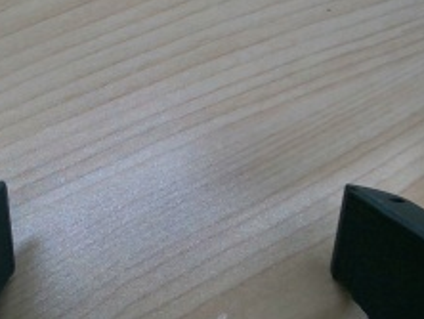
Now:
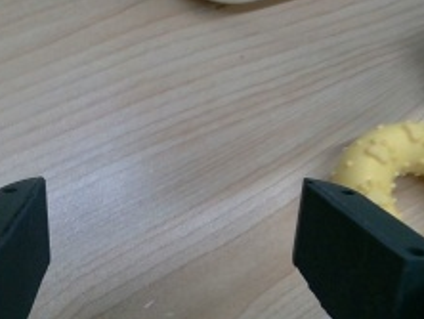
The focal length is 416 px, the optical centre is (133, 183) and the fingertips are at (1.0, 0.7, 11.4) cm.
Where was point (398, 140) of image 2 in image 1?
out of view
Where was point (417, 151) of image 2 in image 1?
out of view
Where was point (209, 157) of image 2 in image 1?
[294, 129]
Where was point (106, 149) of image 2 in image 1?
[161, 121]
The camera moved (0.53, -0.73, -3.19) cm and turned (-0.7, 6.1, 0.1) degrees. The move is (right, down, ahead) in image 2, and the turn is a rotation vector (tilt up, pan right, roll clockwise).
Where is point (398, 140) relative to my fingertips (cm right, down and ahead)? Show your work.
In image 1: out of view, so can't triangulate
Depth ≈ 14.3 cm
Right of the camera = (x − centre x) × depth / focal length = (398 − 133) × 14.3 / 416 = 9.1 cm
Down from the camera = (y − centre y) × depth / focal length = (140 − 183) × 14.3 / 416 = -1.5 cm
Offset = (right, down, depth) − fingertips = (9.1, -1.5, 14.3) − (1.0, 0.7, 11.4) = (8.1, -2.2, 2.9) cm
Between the fingers? no
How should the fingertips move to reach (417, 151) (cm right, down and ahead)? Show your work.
In image 1: out of view, so can't triangulate
Depth ≈ 14.4 cm
Right of the camera = (x − centre x) × depth / focal length = (417 − 133) × 14.4 / 416 = 9.8 cm
Down from the camera = (y − centre y) × depth / focal length = (151 − 183) × 14.4 / 416 = -1.1 cm
Offset = (right, down, depth) − fingertips = (9.8, -1.1, 14.4) − (1.0, 0.7, 11.4) = (8.8, -1.8, 3.0) cm
Between the fingers? no
